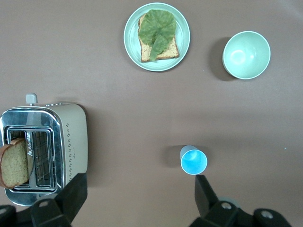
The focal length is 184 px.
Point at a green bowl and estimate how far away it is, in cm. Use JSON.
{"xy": [246, 54], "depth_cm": 56.0}
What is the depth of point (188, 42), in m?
0.55
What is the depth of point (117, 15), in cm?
56.1
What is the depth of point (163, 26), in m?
0.54
